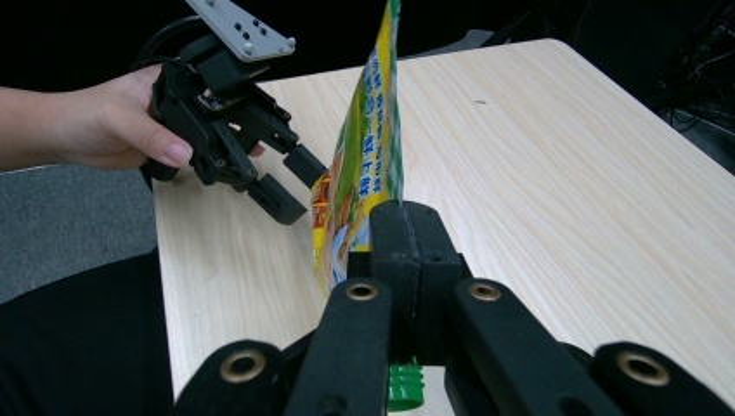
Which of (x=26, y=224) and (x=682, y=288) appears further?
(x=26, y=224)

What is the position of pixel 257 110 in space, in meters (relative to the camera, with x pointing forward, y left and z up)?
(0.303, 0.088, 0.079)

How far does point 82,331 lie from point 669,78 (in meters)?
1.834

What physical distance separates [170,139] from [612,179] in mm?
428

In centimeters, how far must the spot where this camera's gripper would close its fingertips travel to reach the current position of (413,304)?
3.1

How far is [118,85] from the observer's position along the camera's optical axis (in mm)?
267

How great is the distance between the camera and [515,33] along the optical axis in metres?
1.395

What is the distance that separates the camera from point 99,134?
263 millimetres

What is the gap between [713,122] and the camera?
1.477 m

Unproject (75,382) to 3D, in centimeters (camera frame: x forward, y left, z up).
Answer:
(31.4, 24.5, -14.7)

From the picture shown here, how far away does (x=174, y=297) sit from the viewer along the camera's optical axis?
289 millimetres

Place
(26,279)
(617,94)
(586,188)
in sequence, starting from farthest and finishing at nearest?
1. (26,279)
2. (617,94)
3. (586,188)

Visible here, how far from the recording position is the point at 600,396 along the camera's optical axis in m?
0.049

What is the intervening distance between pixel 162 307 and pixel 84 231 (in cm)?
85.2

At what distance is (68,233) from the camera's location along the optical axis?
1.001 metres

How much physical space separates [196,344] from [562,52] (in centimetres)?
60.6

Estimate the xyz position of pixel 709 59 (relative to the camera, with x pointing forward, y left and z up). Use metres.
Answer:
(1.451, -1.327, 0.572)

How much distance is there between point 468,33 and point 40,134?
159.3 centimetres

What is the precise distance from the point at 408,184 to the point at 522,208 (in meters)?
0.115

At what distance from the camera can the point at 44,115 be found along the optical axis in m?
0.268

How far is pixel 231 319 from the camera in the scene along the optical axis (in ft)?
0.926

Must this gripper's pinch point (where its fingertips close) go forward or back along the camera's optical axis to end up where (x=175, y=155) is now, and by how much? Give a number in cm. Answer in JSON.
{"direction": "forward", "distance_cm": 13.4}

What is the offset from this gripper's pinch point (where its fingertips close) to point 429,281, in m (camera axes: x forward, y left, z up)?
(-0.031, -0.005, -0.009)

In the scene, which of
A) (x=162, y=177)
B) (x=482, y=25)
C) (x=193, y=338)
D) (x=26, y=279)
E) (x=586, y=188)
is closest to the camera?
(x=193, y=338)

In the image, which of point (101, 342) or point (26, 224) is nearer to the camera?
point (101, 342)

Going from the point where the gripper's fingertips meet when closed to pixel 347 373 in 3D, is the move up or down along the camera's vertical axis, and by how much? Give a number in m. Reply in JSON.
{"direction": "down", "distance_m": 0.017}

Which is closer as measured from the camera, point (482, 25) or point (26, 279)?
point (26, 279)
